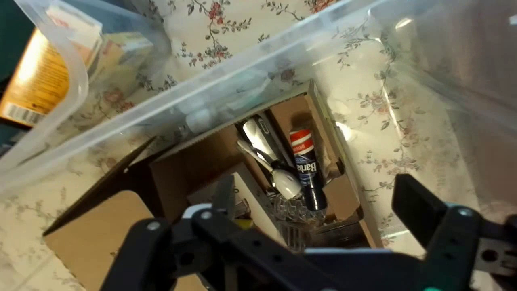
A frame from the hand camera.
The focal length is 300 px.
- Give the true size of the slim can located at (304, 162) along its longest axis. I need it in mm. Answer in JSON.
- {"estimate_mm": 126}
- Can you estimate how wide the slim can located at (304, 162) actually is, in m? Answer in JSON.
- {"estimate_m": 0.031}
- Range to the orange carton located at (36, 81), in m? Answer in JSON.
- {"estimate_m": 0.308}
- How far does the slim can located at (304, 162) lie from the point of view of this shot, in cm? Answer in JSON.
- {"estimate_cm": 42.8}
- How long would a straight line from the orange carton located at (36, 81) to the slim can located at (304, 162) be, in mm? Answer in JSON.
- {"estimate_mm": 332}
